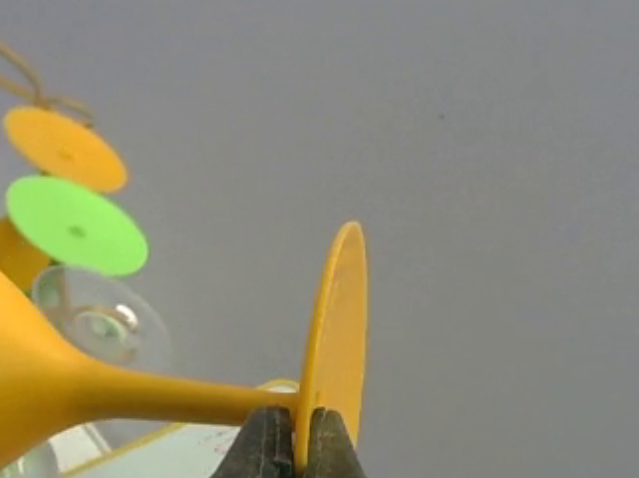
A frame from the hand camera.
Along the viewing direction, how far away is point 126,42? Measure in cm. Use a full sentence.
The estimated depth of point 126,42 from the camera is 83.5cm.

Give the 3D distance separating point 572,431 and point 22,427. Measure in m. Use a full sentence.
The distance separating point 572,431 and point 22,427 is roughly 0.576m.

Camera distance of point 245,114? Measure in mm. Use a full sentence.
The distance from the camera to point 245,114 is 774mm.

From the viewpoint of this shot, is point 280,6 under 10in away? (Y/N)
N.

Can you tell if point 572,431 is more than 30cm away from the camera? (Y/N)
Y.

